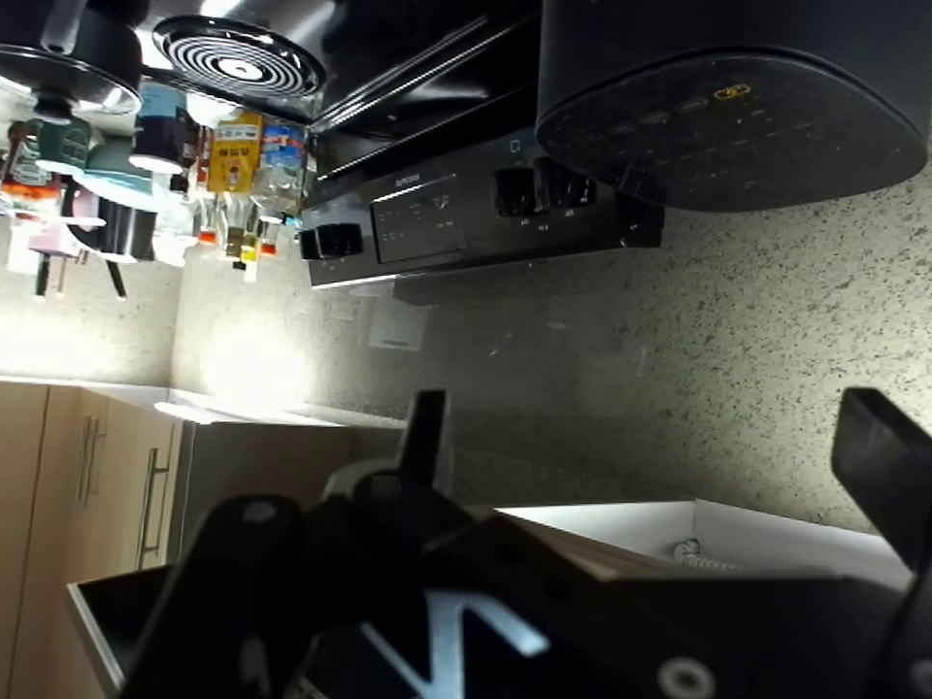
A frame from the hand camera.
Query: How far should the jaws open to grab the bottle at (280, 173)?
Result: 0.08 metres
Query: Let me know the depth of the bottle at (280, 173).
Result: 1.22 metres
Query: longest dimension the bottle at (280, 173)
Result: 0.17 metres
